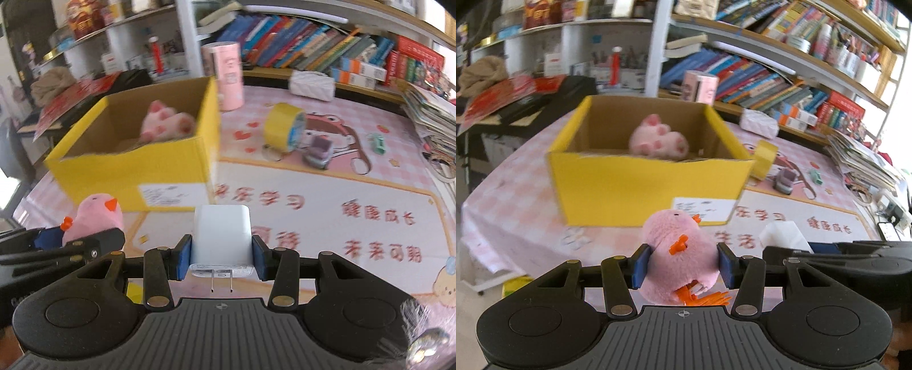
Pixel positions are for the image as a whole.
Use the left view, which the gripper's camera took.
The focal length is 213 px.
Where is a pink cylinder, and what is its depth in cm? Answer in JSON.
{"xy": [228, 75], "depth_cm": 42.7}
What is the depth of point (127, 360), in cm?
3.2
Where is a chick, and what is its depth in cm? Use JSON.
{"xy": [97, 218], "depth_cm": 16.0}
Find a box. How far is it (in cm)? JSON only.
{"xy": [137, 168], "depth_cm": 23.6}
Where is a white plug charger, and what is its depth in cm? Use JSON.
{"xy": [222, 235], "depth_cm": 13.4}
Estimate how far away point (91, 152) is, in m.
0.34
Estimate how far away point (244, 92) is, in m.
0.57
